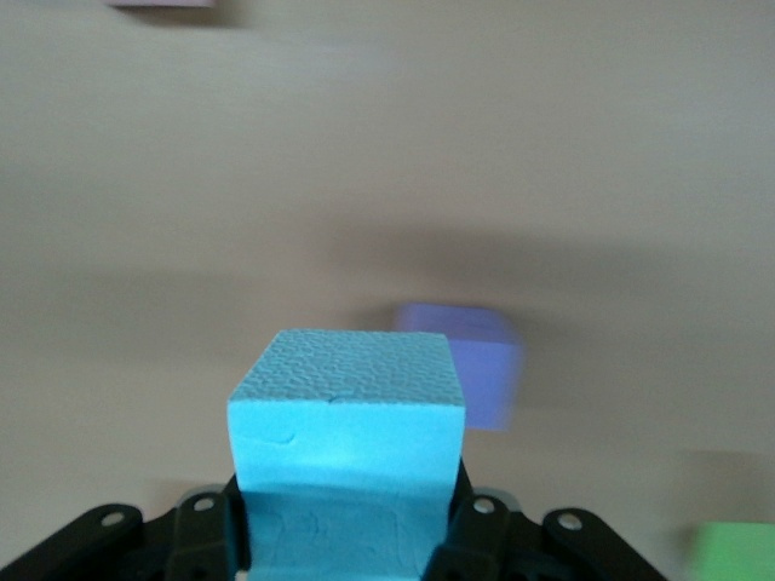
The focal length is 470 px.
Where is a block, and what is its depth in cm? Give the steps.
Pixel: (348, 418)
Opposite edges: (233, 455), (459, 455)
Size in the image = 459 - 233 = 226 px
Actual size ≈ 5.5 cm
Distance from the camera = focal length * actual size / size in the image = 470 * 5.5 / 226 = 11.4 cm
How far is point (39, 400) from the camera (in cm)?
35.9
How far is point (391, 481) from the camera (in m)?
0.12
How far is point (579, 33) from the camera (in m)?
0.28
